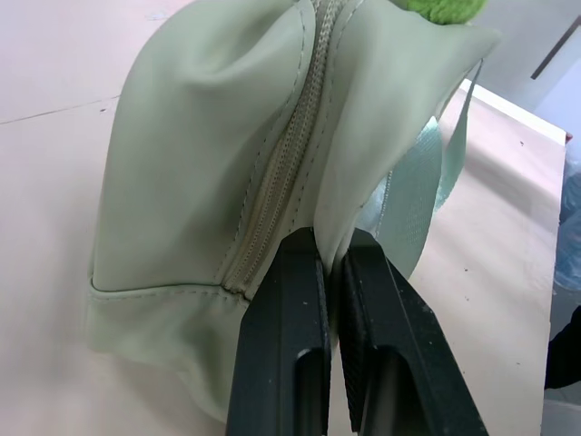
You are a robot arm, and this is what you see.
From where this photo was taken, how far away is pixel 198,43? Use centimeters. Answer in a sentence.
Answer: Pixel 198,43 has a depth from the camera of 8.8 centimetres.
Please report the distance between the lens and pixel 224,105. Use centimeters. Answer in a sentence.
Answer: The z-distance from the camera to pixel 224,105 is 8.7 centimetres.
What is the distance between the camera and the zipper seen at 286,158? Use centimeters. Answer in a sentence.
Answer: Seen from the camera, the zipper seen at 286,158 lies at a depth of 9.6 centimetres.
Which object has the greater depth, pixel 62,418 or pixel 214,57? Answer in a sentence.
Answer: Between pixel 62,418 and pixel 214,57, the one lying at greater depth is pixel 62,418.
